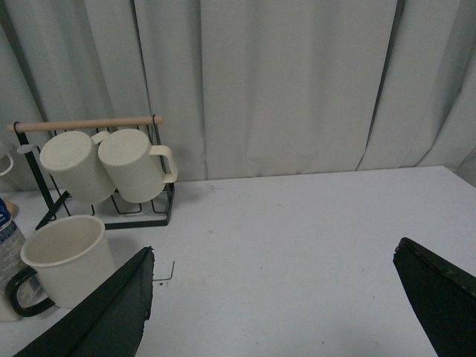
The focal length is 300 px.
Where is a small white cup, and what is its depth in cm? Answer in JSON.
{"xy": [68, 156], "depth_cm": 40.9}
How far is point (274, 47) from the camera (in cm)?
48.7
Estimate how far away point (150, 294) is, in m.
0.095
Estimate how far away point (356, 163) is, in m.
0.652
